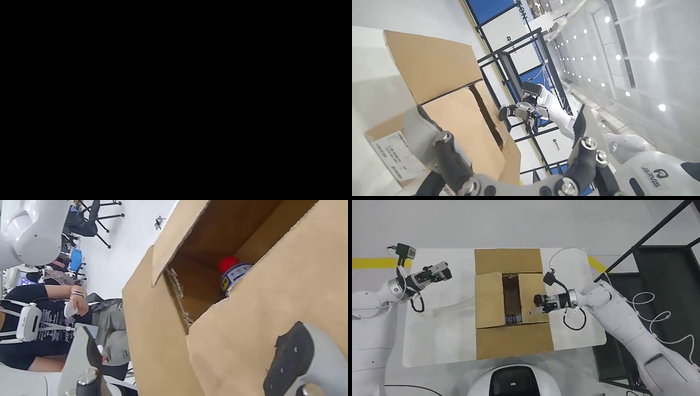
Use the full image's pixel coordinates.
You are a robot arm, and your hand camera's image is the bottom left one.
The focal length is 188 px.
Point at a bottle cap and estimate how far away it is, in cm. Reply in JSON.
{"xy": [227, 263], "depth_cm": 31.4}
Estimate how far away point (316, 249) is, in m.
0.107
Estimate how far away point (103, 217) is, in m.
2.922
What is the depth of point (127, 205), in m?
2.743
